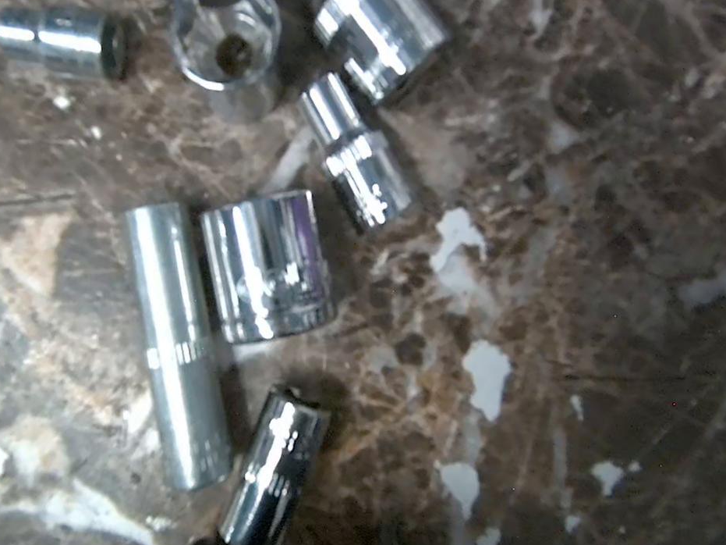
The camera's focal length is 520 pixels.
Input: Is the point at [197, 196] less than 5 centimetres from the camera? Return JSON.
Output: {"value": false}
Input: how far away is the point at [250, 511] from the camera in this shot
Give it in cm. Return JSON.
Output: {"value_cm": 9}
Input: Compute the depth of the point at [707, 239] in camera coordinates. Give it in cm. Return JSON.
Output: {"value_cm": 10}
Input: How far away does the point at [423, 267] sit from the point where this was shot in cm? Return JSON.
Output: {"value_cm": 10}
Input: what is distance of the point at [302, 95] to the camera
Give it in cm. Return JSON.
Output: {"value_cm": 10}
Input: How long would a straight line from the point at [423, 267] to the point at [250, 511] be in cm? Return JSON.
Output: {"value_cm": 5}
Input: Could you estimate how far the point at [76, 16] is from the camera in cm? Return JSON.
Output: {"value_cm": 8}
